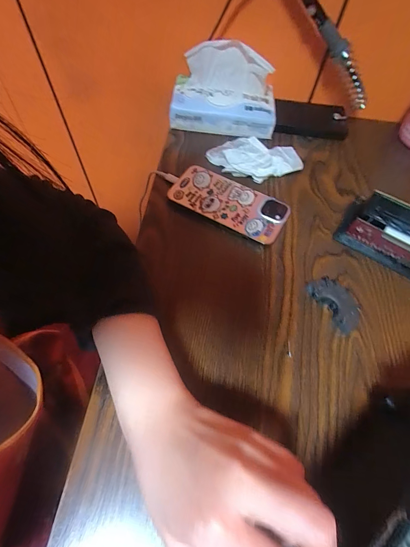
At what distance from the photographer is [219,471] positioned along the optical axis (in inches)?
5.57

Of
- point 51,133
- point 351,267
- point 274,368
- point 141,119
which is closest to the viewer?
point 274,368

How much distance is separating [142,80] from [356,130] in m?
0.341

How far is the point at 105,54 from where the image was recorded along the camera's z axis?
432 mm

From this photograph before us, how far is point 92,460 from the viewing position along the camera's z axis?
0.752ft

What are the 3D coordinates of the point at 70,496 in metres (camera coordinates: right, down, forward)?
(-0.102, 0.169, 0.217)

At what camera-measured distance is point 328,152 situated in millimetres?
408

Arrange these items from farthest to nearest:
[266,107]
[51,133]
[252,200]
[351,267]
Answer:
1. [51,133]
2. [266,107]
3. [252,200]
4. [351,267]

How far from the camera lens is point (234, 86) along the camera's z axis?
39.7 centimetres

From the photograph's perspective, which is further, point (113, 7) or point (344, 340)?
point (113, 7)

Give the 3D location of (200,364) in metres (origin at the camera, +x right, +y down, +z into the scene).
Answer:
(-0.004, 0.086, 0.269)

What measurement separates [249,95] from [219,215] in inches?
7.88

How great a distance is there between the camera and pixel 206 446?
0.157 m

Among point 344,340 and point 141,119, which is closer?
point 344,340

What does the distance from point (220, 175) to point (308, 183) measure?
0.122 metres

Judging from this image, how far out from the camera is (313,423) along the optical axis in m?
0.250

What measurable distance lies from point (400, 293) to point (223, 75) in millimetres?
363

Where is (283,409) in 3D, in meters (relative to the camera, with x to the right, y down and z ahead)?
(0.070, 0.121, 0.255)

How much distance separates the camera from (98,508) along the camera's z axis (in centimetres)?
21.4

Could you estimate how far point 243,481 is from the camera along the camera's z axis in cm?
13.6

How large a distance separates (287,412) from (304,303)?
0.355 feet

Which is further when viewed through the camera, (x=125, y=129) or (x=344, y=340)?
(x=125, y=129)

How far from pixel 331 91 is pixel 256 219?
0.252 m
